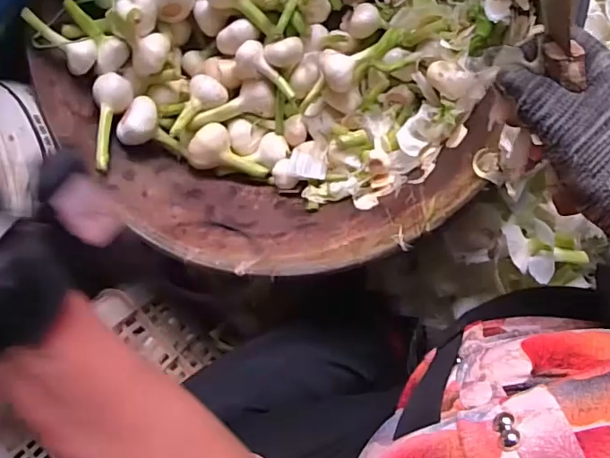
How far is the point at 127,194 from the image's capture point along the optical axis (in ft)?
2.024

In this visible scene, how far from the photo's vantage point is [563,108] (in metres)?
0.258

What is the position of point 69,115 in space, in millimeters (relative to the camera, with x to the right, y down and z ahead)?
(-286, -120, 604)

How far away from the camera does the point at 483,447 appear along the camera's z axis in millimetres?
228

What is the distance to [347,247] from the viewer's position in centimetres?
53.7

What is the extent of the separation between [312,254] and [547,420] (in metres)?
0.342

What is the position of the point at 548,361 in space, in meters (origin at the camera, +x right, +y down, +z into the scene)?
(0.138, 0.082, 0.295)

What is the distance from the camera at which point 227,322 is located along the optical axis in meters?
0.807

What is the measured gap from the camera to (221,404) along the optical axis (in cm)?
45.8

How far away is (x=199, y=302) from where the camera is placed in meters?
0.818

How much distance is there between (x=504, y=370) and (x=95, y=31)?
0.584 meters

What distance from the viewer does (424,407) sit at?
0.323 metres

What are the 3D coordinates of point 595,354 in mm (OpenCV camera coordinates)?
(163, 79, 284)

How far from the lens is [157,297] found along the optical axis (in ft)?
2.647
